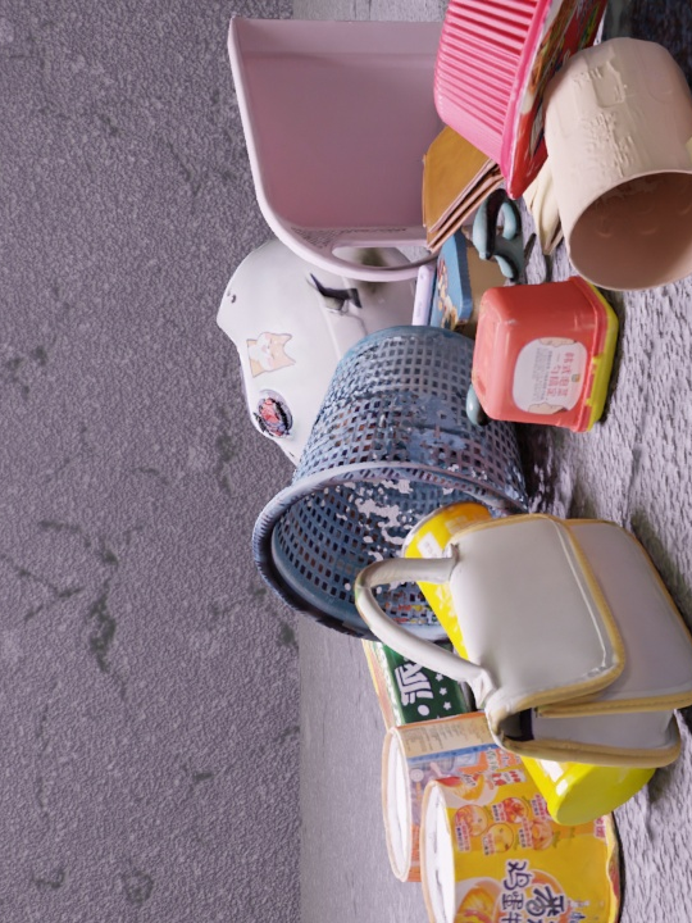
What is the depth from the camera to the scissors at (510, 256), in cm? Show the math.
Edge pixels: (493, 192), (489, 420)
Physical span parallel to the image plane ~ 16.1 cm
Span in pixels = sqrt((493 - 489)**2 + (420 - 192)**2) = 228 px
Focal length ~ 1180 px
Depth = focal length * physical span / span in pixels = 1180 * 16.1 / 228 = 83.3 cm
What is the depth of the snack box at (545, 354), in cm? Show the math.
Edge pixels: (576, 276), (576, 432)
Physical span parallel to the image plane ~ 10.2 cm
Span in pixels = 432 - 276 = 156 px
Depth = focal length * physical span / span in pixels = 1180 * 10.2 / 156 = 77.2 cm
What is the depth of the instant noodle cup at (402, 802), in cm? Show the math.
Edge pixels: (416, 722), (416, 881)
Physical span parallel to the image plane ~ 12.8 cm
Span in pixels = 881 - 722 = 159 px
Depth = focal length * physical span / span in pixels = 1180 * 12.8 / 159 = 95.0 cm
